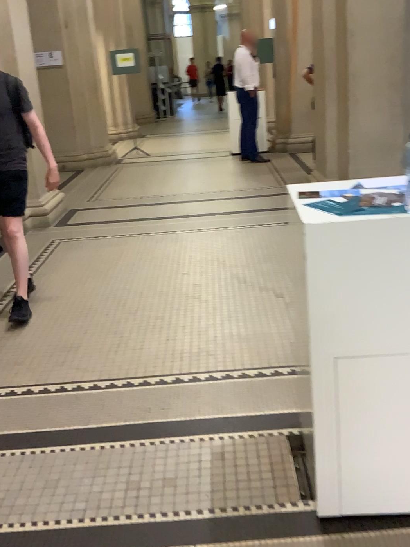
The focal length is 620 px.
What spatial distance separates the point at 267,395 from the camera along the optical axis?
2814mm

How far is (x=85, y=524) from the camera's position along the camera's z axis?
7.01ft

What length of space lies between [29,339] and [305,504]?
2.04 metres

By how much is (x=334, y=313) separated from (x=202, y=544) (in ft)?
2.81

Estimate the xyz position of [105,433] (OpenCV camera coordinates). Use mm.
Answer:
(-412, 663, 2649)

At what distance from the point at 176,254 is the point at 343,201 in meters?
3.07

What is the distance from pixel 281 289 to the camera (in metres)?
4.05

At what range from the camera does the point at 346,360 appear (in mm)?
1839

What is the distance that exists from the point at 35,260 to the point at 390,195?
141 inches

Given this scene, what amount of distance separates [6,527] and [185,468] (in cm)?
64

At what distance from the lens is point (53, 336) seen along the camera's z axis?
3.63 meters

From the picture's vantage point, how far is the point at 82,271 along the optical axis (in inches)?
183

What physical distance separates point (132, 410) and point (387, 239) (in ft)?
5.03

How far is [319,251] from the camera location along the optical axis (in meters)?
1.74

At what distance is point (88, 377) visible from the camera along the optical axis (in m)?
3.12

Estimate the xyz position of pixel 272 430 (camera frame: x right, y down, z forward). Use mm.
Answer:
(276, 633, 2563)

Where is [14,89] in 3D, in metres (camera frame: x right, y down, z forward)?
(-1.17, -1.13, 3.79)

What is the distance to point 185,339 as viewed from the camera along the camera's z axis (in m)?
3.46
